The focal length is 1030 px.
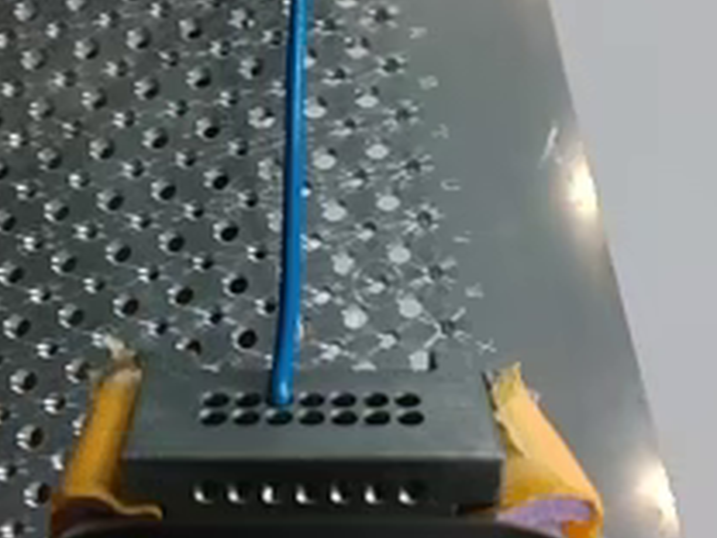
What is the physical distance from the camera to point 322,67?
1.265ft

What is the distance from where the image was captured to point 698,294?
38.0 centimetres

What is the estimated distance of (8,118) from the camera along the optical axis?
1.249ft

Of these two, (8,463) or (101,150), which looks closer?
(8,463)

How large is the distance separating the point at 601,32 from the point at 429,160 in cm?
8.2

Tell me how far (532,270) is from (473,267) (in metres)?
0.02

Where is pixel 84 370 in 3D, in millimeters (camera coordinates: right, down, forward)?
(-98, 36, 365)

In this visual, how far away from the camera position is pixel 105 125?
380 millimetres

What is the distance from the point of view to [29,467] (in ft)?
1.17

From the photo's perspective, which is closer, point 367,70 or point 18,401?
point 18,401

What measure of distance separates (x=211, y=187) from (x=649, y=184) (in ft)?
0.52

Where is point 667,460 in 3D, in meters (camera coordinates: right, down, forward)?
(0.107, 0.067, 0.372)

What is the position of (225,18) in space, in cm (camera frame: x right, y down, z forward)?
(-5.0, -9.4, 38.9)

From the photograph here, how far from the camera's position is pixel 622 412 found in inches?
14.25

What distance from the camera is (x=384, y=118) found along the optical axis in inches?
15.03

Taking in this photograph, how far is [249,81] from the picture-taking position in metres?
0.38

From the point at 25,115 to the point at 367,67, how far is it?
12.9 cm

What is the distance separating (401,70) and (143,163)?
0.10 m

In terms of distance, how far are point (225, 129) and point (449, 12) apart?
94 mm

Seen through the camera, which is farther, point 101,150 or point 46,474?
point 101,150

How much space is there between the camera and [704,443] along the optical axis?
14.71 inches
